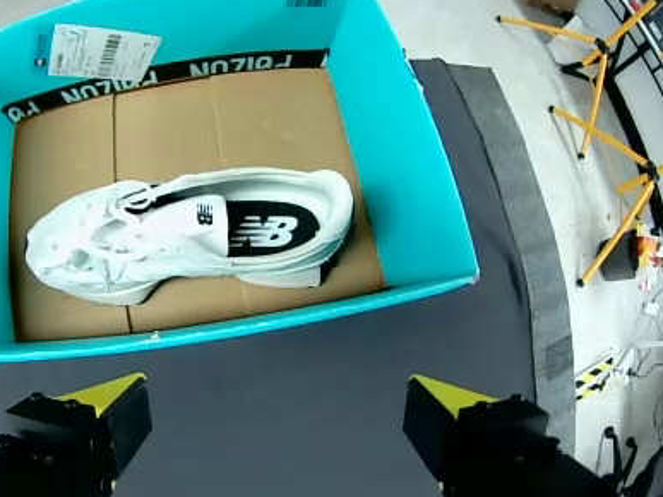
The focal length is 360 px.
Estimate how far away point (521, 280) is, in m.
0.377
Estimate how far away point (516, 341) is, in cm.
36.1
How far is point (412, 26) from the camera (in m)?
1.422
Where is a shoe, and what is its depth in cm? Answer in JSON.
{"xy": [266, 227], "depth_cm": 30.3}
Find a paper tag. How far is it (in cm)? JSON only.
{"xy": [84, 50], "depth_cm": 27.5}
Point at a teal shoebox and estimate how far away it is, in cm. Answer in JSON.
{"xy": [256, 21], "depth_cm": 29.9}
